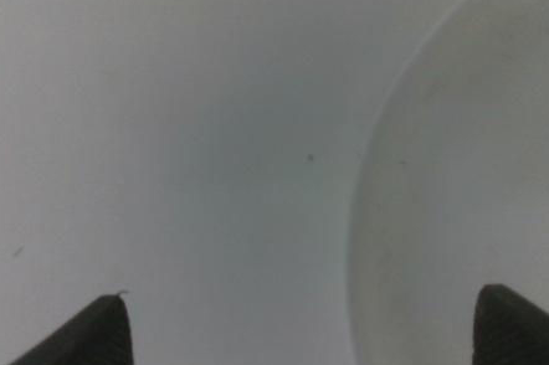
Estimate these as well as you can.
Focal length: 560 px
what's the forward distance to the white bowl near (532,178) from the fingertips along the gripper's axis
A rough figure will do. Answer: 5cm
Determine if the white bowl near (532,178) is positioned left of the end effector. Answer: no
